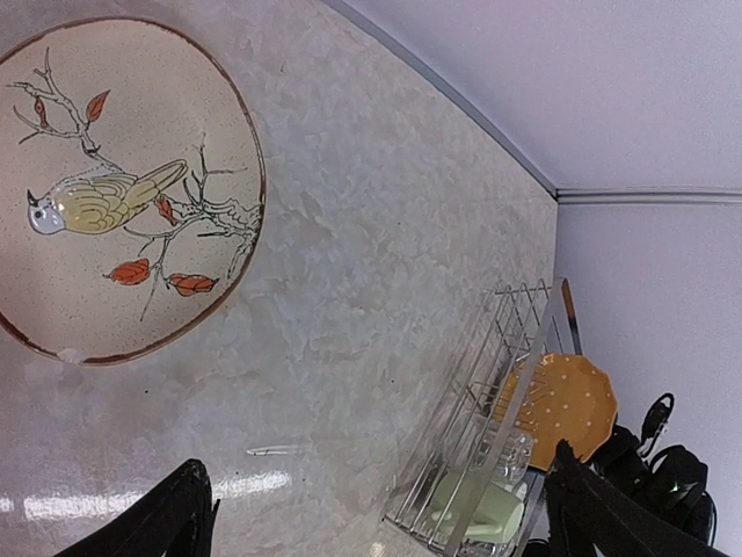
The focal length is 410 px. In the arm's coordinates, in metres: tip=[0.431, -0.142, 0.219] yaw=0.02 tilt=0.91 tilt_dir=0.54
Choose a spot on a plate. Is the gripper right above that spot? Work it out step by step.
Plate: at (132, 192)
Going straight down, the gripper lands at: (135, 351)
Offset right in the image ≈ -0.004 m
Offset up in the image ≈ 0.099 m
Image right, in the arm's axes = (cos(yaw), sin(yaw)) = (cos(0.02), sin(0.02)) = (1.000, 0.020)
Image up, in the arm's axes = (-sin(yaw), cos(yaw)) = (-0.020, 1.000)
Move = offset right * image right + offset up * image up = -0.004 * (1.000, 0.020) + 0.099 * (-0.020, 1.000) = (-0.006, 0.099) m
Target = tip + move = (0.431, -0.142) + (-0.006, 0.099) = (0.425, -0.043) m
Distance to move = sqrt((-0.006)^2 + 0.099^2) = 0.099 m
Lined up (within 0.02 m)? 0.099 >= 0.02, so no
